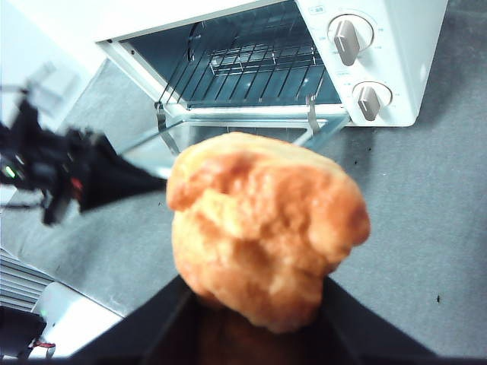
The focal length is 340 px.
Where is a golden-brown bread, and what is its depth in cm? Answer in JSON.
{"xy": [271, 214], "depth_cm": 7.8}
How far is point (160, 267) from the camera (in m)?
0.464
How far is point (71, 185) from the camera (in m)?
0.373
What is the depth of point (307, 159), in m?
0.090
